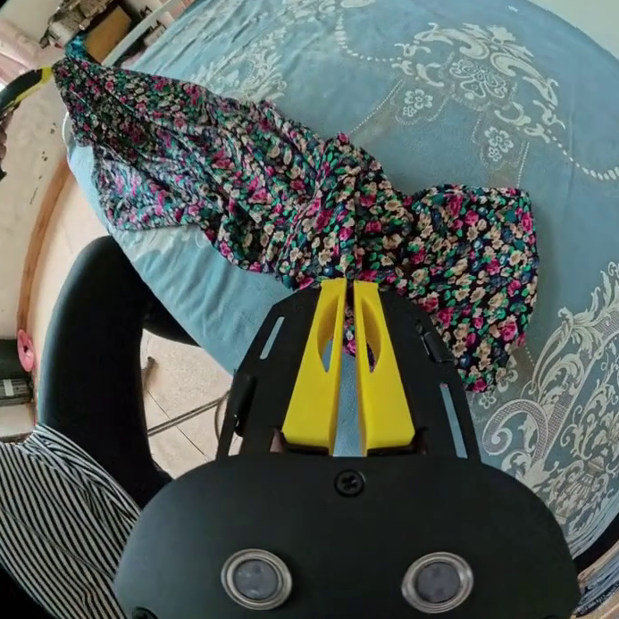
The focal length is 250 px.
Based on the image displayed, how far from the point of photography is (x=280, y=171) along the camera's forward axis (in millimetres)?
255

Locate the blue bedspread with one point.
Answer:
(472,61)

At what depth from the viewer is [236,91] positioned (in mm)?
342

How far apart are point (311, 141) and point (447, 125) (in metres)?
0.18

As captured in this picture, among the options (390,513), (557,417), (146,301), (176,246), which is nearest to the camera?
(390,513)

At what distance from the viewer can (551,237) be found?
0.18 meters

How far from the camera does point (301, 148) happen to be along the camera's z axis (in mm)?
250

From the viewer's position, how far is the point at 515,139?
197 mm

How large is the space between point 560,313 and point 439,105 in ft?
0.99

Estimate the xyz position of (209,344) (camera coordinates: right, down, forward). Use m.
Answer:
(-0.125, 0.044, 0.301)

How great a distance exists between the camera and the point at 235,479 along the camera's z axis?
0.05 m

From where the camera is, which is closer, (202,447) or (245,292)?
(245,292)

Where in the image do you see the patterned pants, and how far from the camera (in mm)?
(294,194), 245 mm

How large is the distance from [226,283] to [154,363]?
121.0cm

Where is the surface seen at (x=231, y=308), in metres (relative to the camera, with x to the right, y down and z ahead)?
(-0.091, 0.000, 0.287)

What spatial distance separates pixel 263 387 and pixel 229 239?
8.58 inches

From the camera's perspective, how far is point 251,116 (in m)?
0.28

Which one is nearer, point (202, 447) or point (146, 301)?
point (146, 301)

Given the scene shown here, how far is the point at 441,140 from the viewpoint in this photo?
0.756 feet
